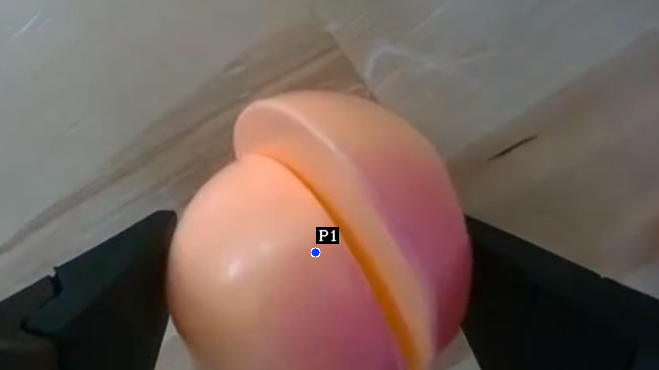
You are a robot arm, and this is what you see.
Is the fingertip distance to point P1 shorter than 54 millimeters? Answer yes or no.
yes
